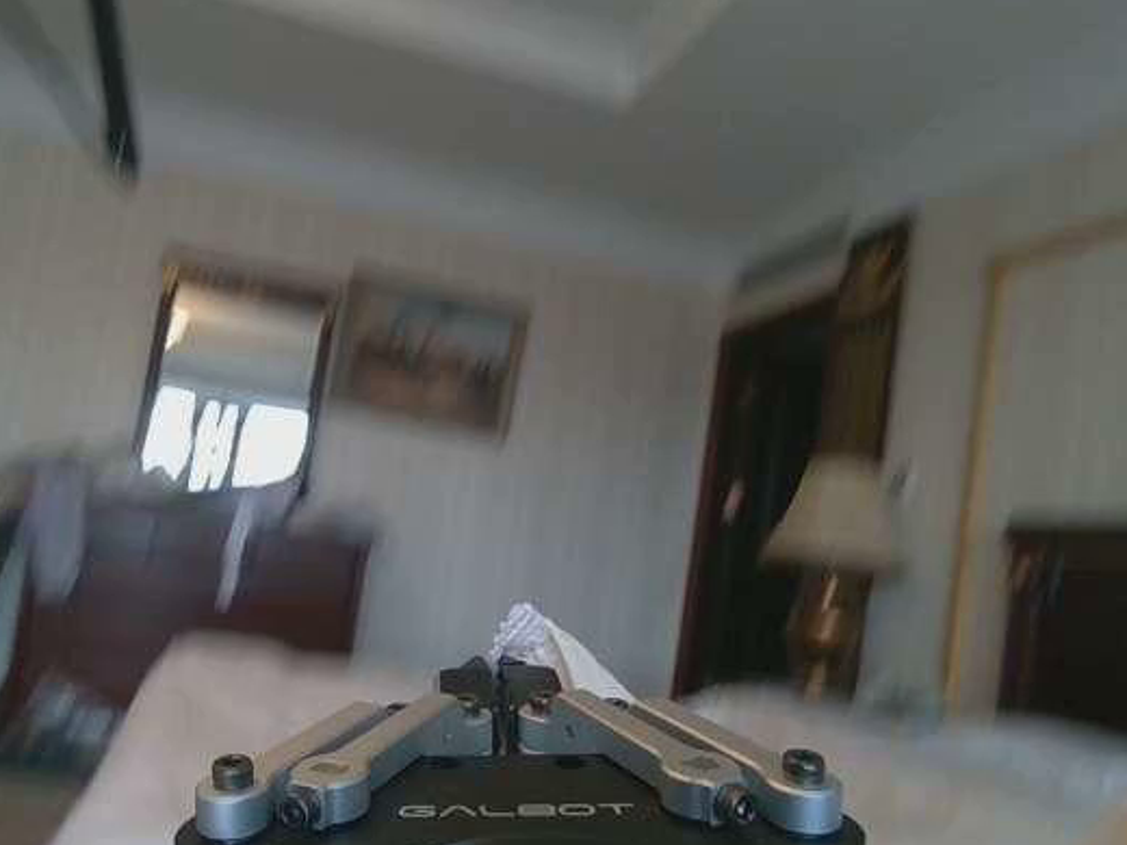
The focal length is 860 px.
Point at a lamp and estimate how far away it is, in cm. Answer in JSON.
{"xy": [833, 534], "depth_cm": 259.5}
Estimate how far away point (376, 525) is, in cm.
321.1
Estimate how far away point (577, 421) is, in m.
3.916
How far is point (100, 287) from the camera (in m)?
3.440
